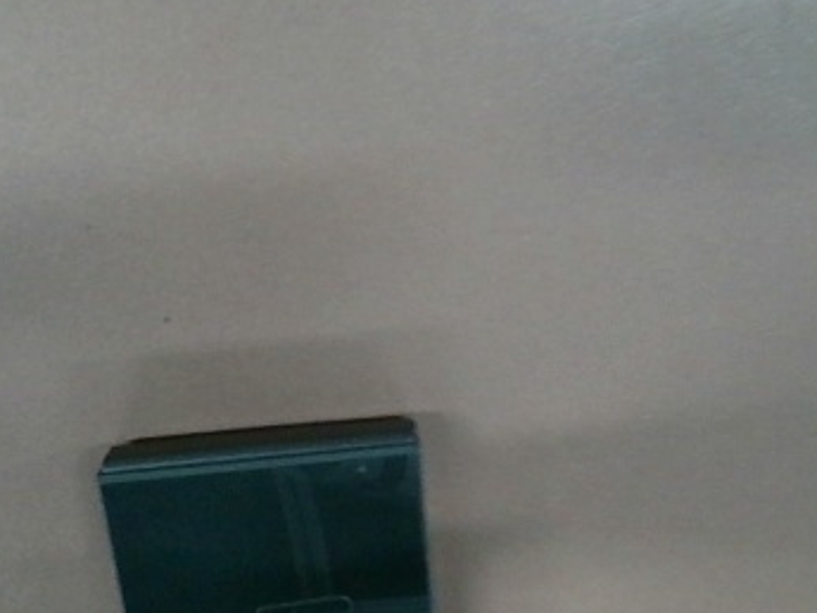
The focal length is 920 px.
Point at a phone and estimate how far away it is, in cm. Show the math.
Location: (279, 592)
Edge pixels: (125, 612), (430, 584)
Apparent span = √((430 − 125)² + (612 − 584)²) = 306 px
Real span ≈ 7.0 cm
Depth = focal length × real span ÷ apparent span = 920 × 7.0 ÷ 306 = 21.0 cm
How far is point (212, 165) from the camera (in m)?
0.198
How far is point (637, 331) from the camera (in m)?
0.208
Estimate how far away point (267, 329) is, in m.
0.208
